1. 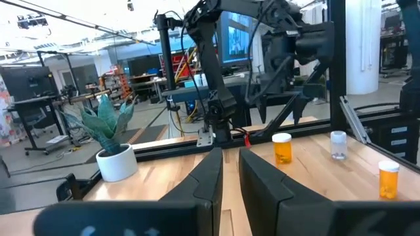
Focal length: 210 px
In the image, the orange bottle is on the right.
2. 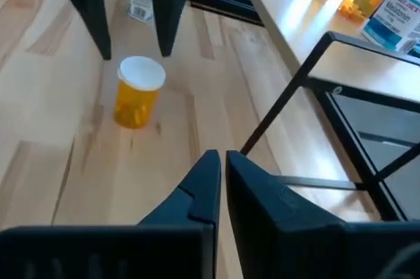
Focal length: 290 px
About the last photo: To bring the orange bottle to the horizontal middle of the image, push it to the right.
